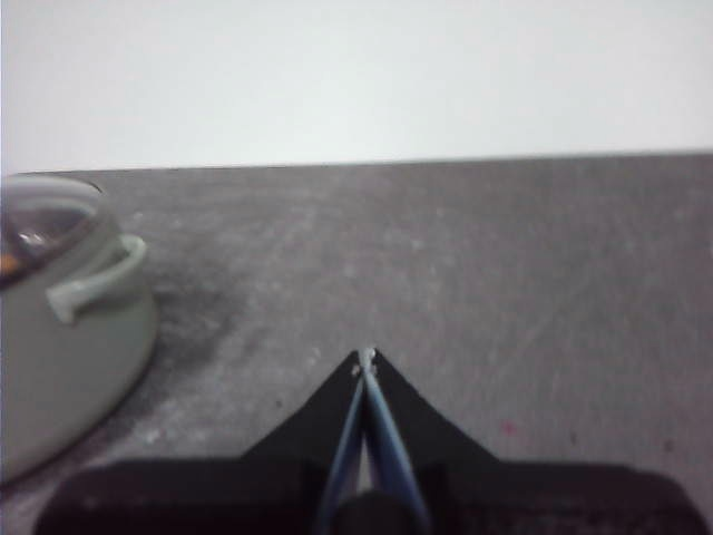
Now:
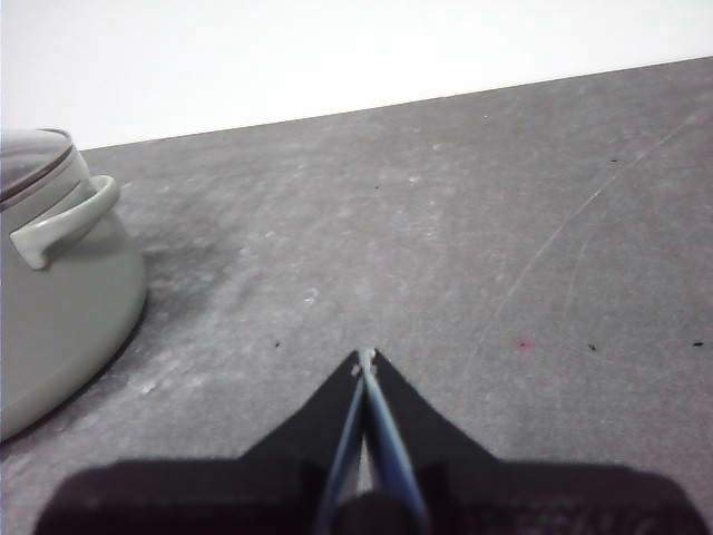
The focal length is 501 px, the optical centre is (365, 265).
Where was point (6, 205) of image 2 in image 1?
[44, 264]
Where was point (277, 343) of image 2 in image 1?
[279, 403]
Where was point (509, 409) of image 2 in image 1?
hidden
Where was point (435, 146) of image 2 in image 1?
[439, 211]
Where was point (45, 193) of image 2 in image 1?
[80, 249]
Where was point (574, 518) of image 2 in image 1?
on the gripper
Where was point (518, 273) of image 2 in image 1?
[509, 355]
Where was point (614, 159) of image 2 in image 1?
[605, 248]
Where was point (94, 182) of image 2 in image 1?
[125, 242]
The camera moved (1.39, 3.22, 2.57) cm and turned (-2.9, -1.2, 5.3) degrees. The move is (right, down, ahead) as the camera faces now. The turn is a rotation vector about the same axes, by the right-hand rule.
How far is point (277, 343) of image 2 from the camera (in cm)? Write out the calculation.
Match in image 1: (279, 403)
Lens distortion: small
Without the rotation = (279, 403) rotated by (2.9, 1.2, -5.3) degrees = (303, 382)
Parallax in y = 382 − 343 = 39 px
Pixels from centre = 382 − 265 = 117 px
Depth = (focal length × move down − pixels from centre × move ahead) ÷ parallax = (501 × 3.22 − 117 × 2.57) ÷ 39 = (1613.22 − 300.69) ÷ 39 = 1312.53 ÷ 39 = 33.7 cm
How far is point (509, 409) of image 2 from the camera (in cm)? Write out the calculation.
Match in image 1: hidden, so can't triangulate
Depth by eye ≈ 25.9 cm
